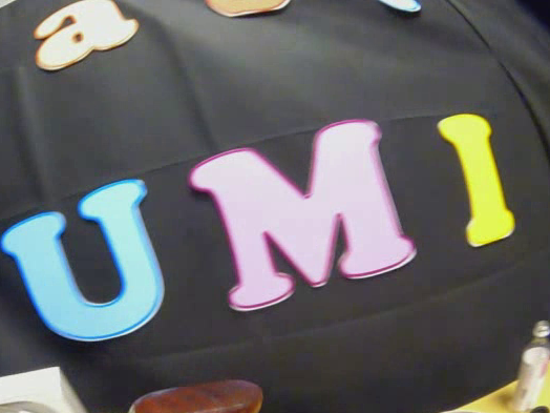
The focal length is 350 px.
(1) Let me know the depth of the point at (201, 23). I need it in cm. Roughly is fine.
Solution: 62 cm
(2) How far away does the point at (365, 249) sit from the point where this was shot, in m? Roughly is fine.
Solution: 0.60 m
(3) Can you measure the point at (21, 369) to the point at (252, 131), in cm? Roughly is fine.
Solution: 70 cm
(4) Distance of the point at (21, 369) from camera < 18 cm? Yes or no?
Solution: No
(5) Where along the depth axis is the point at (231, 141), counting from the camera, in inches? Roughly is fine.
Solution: 23 in
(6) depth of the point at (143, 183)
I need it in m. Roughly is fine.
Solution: 0.56 m
